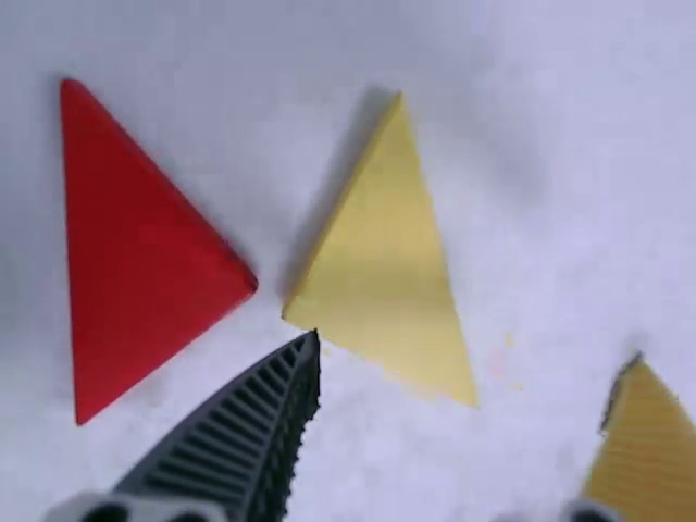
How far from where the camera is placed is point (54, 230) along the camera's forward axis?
13.7 cm

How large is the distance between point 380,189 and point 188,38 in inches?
2.51

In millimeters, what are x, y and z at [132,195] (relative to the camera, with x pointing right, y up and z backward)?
(-59, 18, -134)

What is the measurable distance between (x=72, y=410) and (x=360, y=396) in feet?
0.297

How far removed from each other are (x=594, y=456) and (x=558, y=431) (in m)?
0.019

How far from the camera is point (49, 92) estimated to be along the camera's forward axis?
12.7 cm

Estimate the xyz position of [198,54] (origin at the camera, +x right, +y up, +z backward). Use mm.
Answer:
(-39, 53, -128)

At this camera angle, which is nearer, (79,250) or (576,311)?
(79,250)

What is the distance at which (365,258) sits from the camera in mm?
144

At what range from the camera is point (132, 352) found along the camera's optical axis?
0.475 ft

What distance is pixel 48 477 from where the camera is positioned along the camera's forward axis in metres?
0.160

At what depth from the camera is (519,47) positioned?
0.444ft

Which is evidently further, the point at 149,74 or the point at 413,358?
the point at 413,358

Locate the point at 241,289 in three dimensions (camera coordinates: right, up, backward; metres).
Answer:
(-0.031, -0.008, -0.141)

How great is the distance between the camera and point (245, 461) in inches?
3.37

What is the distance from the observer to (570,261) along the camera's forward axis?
0.156 metres

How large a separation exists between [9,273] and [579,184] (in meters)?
0.168

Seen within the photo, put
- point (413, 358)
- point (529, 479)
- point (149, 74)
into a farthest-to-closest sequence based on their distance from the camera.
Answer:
point (529, 479) → point (413, 358) → point (149, 74)

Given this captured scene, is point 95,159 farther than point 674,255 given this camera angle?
No

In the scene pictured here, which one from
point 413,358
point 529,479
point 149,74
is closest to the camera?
point 149,74

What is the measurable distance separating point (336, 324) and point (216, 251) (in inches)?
1.62

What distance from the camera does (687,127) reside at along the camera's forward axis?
147mm

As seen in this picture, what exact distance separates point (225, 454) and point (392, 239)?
7.8cm
